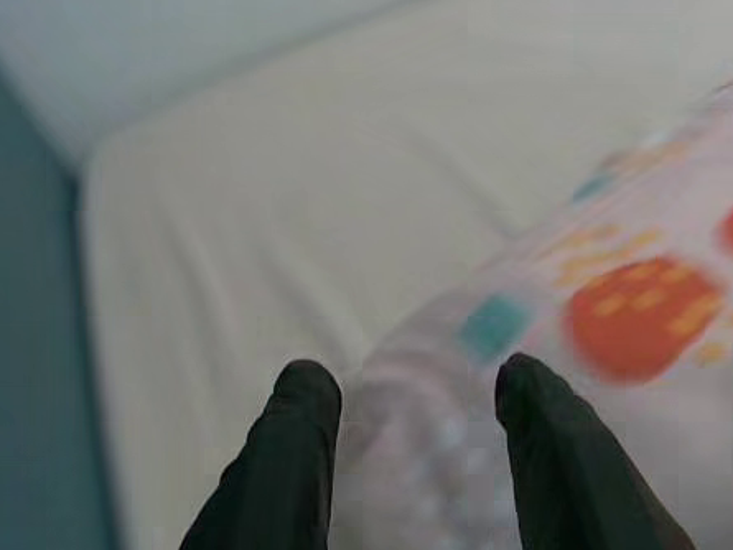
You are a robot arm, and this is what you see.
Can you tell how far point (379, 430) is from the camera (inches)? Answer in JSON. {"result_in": 12.8}
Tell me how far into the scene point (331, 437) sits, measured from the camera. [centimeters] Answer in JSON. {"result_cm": 9.4}
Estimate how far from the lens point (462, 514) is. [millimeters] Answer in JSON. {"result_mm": 294}
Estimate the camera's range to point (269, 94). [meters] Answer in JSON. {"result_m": 0.826}
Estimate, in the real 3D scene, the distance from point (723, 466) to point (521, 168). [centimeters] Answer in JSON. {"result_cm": 40.6}
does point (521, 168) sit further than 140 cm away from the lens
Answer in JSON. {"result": false}
